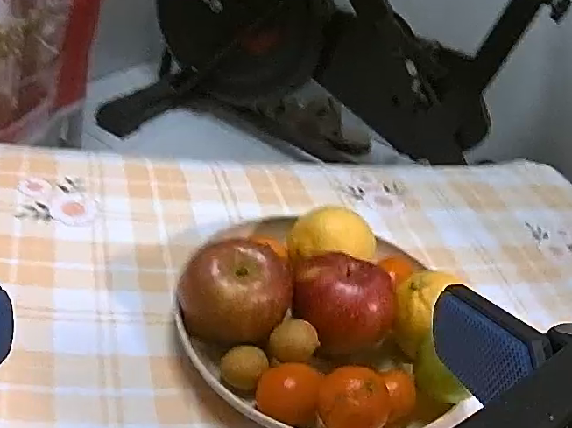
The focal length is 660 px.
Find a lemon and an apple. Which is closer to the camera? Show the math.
Lemon: pixel (328, 229), depth ≈ 42.2 cm
Apple: pixel (343, 296), depth ≈ 36.1 cm
Compare the depths: 36.1 < 42.2
Closer to the camera: apple
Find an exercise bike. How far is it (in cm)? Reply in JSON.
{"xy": [250, 19], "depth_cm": 145.5}
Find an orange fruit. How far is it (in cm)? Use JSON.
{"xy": [353, 403], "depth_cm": 30.3}
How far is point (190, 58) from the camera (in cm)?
160.7
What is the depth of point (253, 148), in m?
1.58
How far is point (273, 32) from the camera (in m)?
1.45
